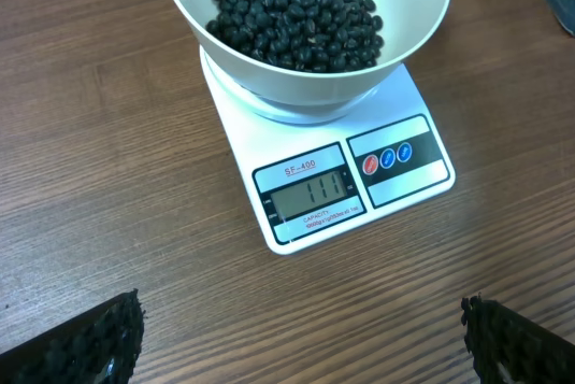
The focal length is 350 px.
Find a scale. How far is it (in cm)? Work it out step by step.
Pixel: (344, 162)
Edges: (234, 156), (415, 85)
Span in the image = √((415 - 234)² + (156 - 85)²) = 194 px
Actual span ≈ 15.1 cm
Distance = focal length · actual span / span in the image = 350 · 15.1 / 194 = 27.2 cm
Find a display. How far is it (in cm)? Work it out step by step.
Pixel: (298, 199)
Edges: (276, 207), (342, 182)
Span in the image = √((342 - 276)² + (207 - 182)²) = 71 px
Actual span ≈ 5.0 cm
Distance = focal length · actual span / span in the image = 350 · 5.0 / 71 = 24.6 cm
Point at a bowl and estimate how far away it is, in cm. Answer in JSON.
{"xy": [413, 14], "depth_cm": 23.3}
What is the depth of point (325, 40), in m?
0.236
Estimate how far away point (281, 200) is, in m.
0.241
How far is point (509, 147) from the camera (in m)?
0.298
